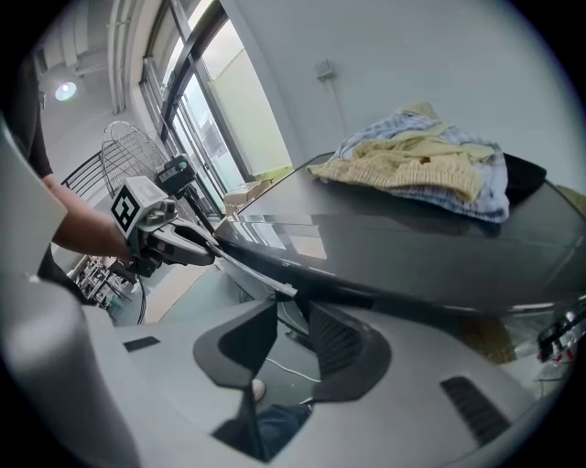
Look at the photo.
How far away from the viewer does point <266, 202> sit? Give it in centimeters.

Close to 24.2cm.

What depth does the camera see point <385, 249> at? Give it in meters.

About 0.081m.

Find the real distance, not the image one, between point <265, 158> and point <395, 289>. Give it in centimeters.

They're about 162.9cm apart.

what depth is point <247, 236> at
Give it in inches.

It's 6.1in away.

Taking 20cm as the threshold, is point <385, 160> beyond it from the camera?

no

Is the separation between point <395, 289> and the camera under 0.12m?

yes

